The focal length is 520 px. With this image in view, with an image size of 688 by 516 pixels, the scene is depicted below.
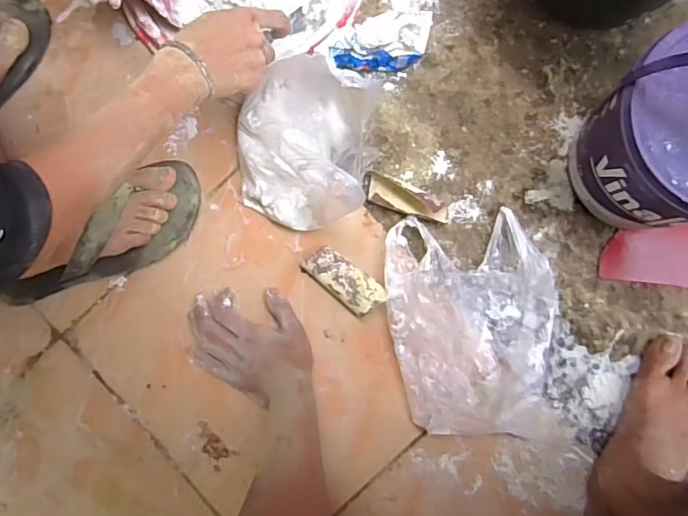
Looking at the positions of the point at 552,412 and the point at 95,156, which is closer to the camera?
the point at 95,156

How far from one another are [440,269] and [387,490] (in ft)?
0.939

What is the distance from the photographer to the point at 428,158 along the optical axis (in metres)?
0.652

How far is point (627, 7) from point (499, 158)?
0.697 feet

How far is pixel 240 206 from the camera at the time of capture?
65.8 centimetres

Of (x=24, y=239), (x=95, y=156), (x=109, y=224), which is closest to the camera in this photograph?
(x=24, y=239)

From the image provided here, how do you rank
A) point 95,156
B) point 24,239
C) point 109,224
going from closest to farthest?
point 24,239 < point 95,156 < point 109,224

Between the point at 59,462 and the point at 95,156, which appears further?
the point at 59,462

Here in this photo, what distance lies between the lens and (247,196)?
646 mm

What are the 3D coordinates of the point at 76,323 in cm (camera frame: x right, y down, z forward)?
(-34.9, 8.6, 67.7)

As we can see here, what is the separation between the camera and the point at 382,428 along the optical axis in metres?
0.640

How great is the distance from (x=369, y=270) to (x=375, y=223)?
0.197ft

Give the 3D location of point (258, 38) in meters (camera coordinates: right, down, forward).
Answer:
(-0.090, -0.231, 0.546)

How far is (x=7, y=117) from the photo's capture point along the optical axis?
2.191 ft

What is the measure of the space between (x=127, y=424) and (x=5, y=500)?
0.640 feet

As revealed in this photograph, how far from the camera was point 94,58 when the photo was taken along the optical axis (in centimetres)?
68.2

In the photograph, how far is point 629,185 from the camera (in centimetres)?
50.8

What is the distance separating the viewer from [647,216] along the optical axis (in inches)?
21.16

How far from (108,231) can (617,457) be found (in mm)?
641

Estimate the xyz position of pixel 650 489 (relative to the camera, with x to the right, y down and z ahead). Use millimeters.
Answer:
(306, 231, 520)

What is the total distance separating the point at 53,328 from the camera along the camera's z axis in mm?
678

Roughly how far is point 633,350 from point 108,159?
0.619m

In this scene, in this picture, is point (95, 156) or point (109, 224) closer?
point (95, 156)
